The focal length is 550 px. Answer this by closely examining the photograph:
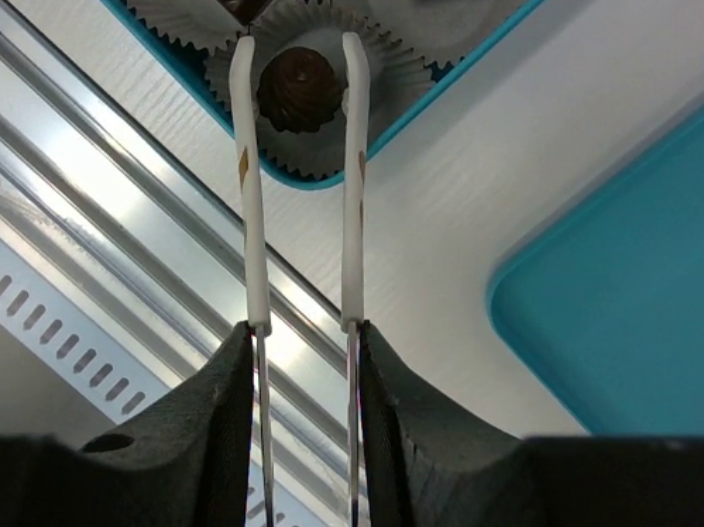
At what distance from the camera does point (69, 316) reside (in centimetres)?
26.5

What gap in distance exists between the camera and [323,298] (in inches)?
10.12

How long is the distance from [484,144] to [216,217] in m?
0.121

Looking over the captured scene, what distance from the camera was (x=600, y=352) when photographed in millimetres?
256

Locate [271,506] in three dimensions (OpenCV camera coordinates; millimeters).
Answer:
(-42, 127, 286)

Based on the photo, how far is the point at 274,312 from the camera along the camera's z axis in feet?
0.848

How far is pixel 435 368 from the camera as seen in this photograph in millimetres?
264

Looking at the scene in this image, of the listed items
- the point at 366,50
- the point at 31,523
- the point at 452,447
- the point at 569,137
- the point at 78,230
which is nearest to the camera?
the point at 31,523

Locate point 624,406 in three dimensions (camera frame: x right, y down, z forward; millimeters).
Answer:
(125, 66, 263)

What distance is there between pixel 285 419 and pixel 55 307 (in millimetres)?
128

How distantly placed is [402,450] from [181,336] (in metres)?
0.214

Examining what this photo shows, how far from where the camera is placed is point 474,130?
0.229 metres

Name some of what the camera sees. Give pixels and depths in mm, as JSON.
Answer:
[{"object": "white pleated paper cup", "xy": [296, 151], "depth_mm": 202}, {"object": "flat teal rectangular lid", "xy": [655, 281], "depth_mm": 244}, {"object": "teal rectangular plastic box", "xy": [486, 44], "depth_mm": 174}]

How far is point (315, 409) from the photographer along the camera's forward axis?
10.80 inches

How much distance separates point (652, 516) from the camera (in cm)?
3.3

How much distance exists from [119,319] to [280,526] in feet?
0.463

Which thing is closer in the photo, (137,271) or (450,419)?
(450,419)

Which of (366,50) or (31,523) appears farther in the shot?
(366,50)
